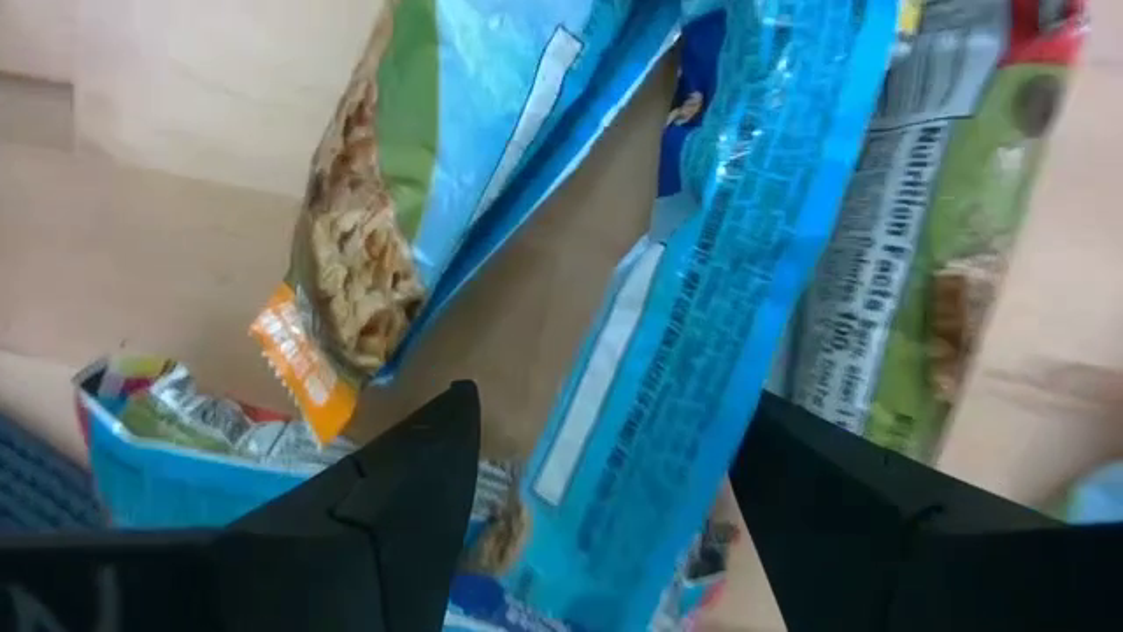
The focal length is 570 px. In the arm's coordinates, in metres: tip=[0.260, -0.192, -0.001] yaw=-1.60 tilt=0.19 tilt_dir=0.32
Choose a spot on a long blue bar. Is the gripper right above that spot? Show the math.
Long blue bar: pixel (702, 299)
Spot straight below the gripper: (613, 411)
Offset right in the picture ≈ 0.011 m
Offset up in the picture ≈ 0.025 m
Picture right, in the arm's axes = (cos(yaw), sin(yaw)) = (cos(-1.60), sin(-1.60)) = (-0.029, -1.000)
Picture up, in the arm's axes = (-sin(yaw), cos(yaw)) = (1.000, -0.029)
Move = offset right × picture right + offset up × picture up = 0.011 × (-0.029, -1.000) + 0.025 × (1.000, -0.029) = (0.025, -0.012) m
Target = tip + move = (0.260, -0.192) + (0.025, -0.012) = (0.285, -0.204) m
Distance to move = √(0.025² + (-0.012)²) = 0.028 m
Lined up (within 0.02 m)? 0.028 ≥ 0.02, so no
